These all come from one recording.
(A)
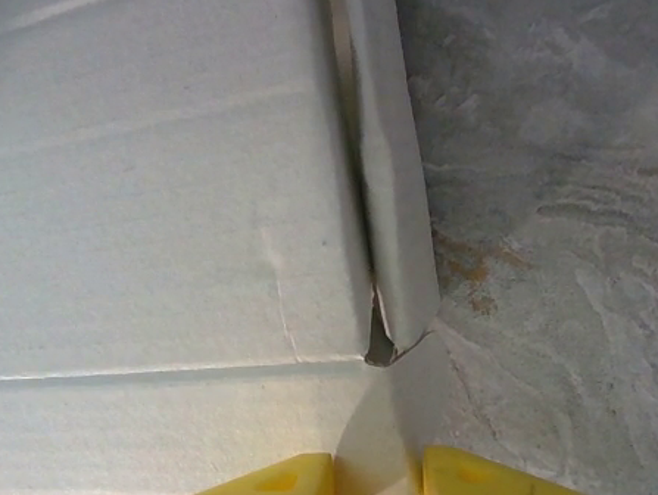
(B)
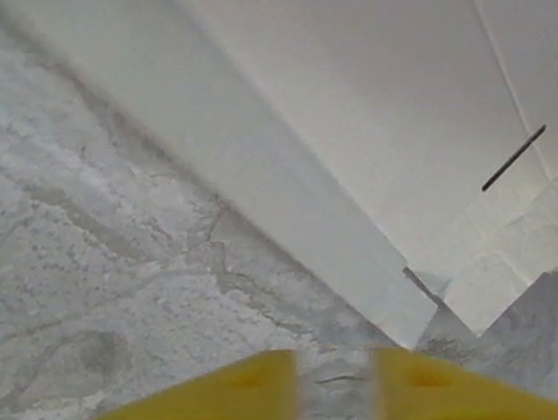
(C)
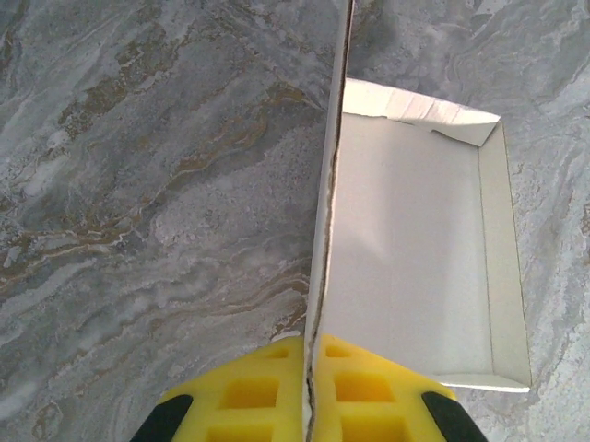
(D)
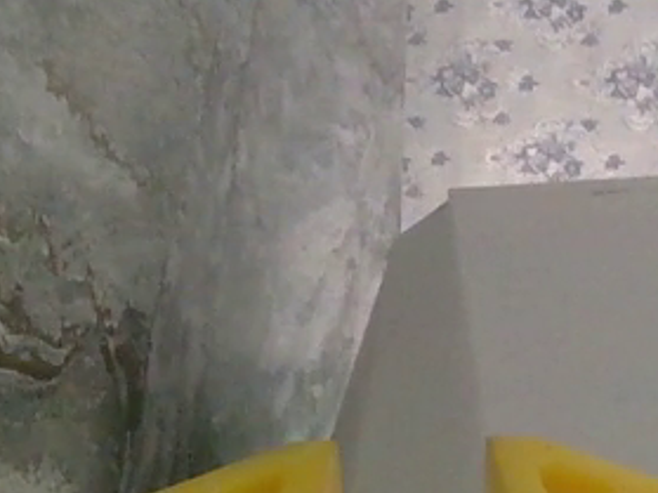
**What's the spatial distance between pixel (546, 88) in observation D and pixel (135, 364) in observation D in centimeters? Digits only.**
51.5

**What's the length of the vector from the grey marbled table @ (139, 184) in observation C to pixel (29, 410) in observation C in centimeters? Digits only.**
16.5

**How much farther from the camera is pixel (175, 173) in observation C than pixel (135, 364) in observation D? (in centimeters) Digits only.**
5.1

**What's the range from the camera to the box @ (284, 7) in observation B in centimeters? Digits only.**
16.2

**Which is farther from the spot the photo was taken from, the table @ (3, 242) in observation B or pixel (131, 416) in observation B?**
table @ (3, 242) in observation B

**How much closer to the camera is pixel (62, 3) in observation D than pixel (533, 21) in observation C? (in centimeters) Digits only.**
15.9

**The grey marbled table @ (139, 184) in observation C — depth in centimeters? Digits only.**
27.5

